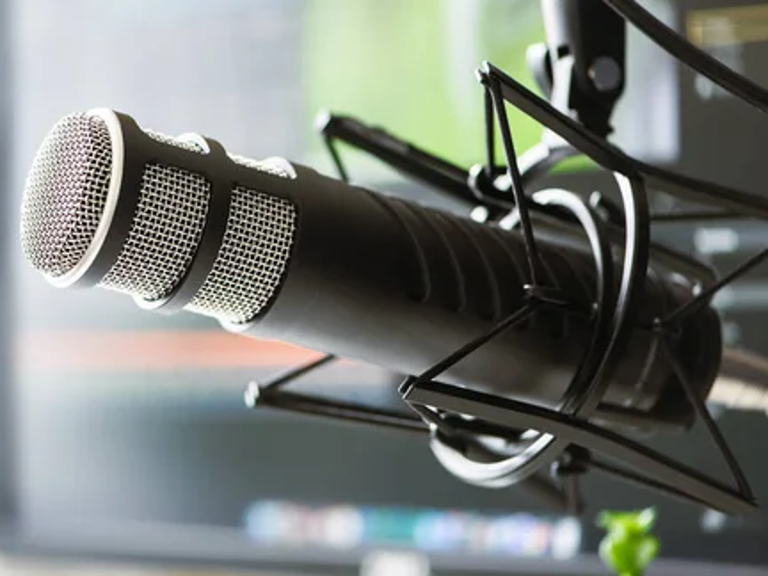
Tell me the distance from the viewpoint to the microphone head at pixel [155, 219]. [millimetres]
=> about 584 mm
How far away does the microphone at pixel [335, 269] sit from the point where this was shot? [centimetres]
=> about 62.0 cm
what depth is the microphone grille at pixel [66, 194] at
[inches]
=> about 23.2 in
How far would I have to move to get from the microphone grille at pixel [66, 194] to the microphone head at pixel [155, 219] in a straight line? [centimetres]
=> about 2.5 cm
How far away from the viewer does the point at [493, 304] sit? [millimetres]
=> about 647 mm
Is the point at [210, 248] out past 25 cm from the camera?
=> yes
